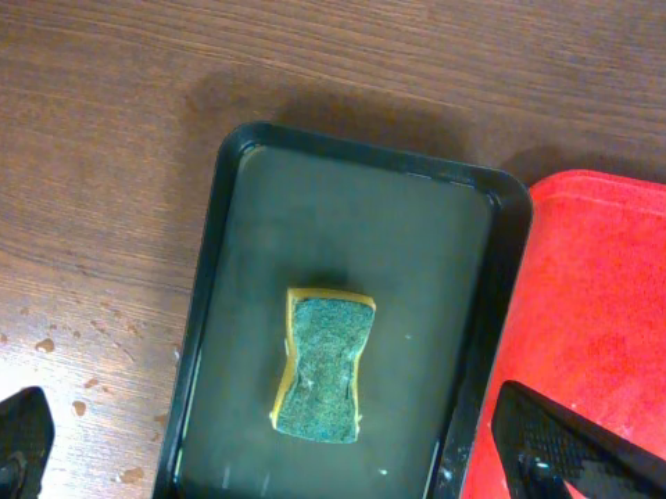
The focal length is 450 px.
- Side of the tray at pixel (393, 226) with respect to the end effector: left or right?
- Right.
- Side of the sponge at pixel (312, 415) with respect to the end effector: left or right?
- Right.
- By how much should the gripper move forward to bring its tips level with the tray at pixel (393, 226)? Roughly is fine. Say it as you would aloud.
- Twenty-one centimetres.
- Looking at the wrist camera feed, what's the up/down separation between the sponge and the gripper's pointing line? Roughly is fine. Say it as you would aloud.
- Down fifteen centimetres.
